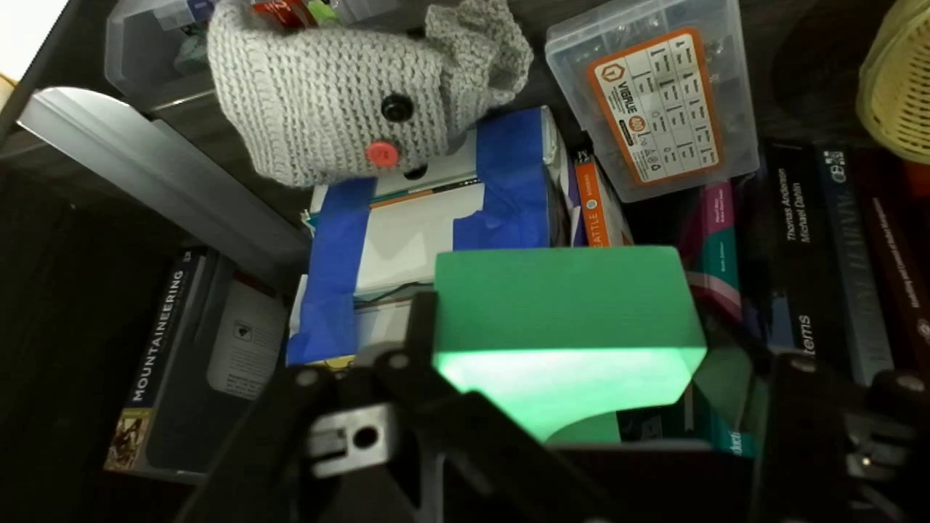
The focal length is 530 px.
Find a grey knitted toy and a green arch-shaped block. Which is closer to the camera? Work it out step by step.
Grey knitted toy: at (335, 102), depth: about 29.7 cm
Green arch-shaped block: at (563, 298), depth: about 14.8 cm
Compare the depths: 14.8 < 29.7
Answer: green arch-shaped block
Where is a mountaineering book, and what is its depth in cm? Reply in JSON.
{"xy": [160, 341], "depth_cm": 52.3}
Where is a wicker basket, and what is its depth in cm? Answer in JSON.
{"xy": [901, 87], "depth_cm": 30.4}
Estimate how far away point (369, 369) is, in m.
0.118
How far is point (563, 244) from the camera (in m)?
0.332
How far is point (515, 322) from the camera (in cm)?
14.3
